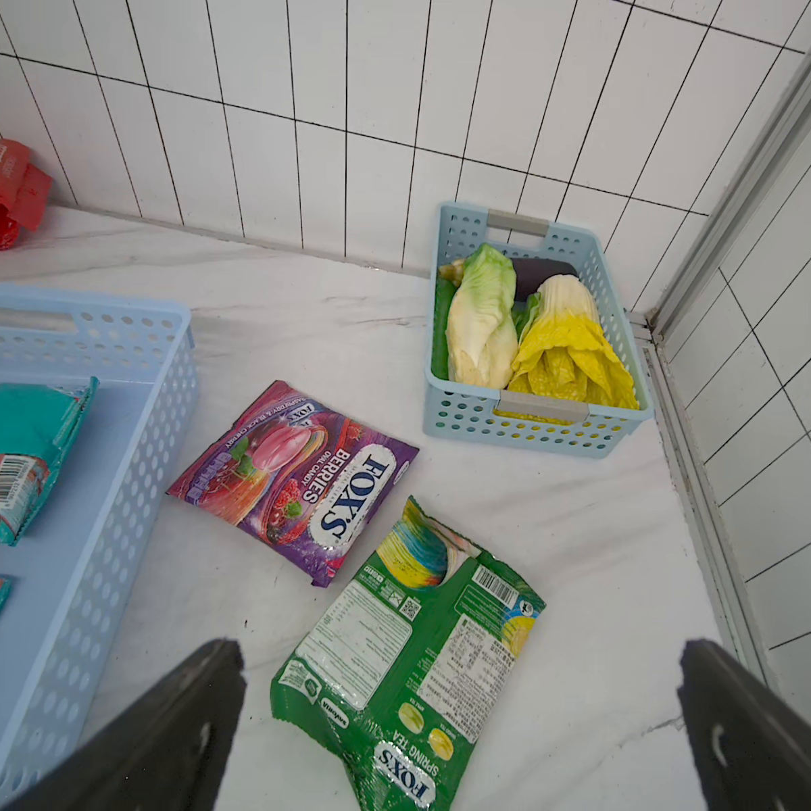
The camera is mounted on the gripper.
TCP lateral offset to the green bag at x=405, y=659:
Left by 3.9 centimetres.
the green bag range from camera:
31.2 centimetres.
